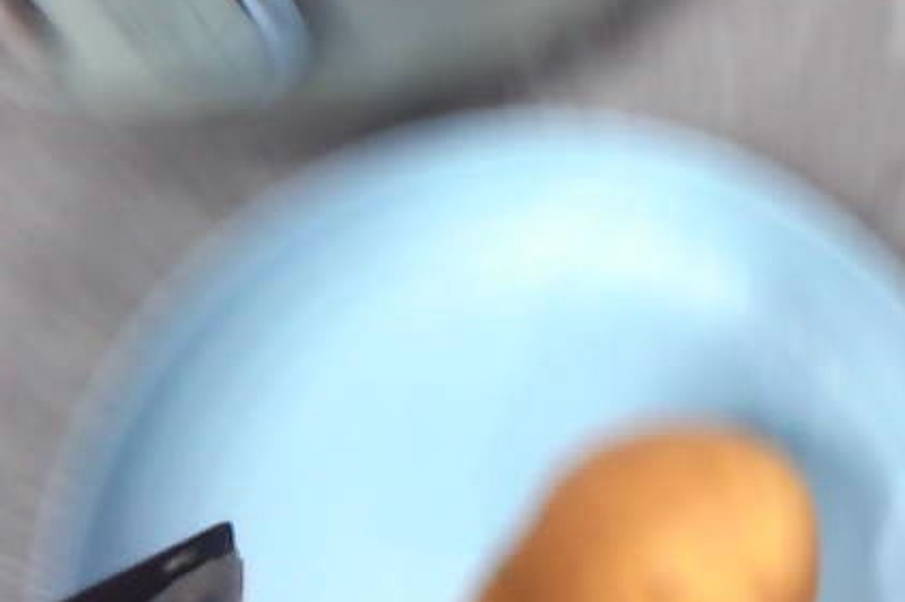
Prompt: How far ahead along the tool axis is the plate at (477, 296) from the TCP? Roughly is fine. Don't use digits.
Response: ten centimetres

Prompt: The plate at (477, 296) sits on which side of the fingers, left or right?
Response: left

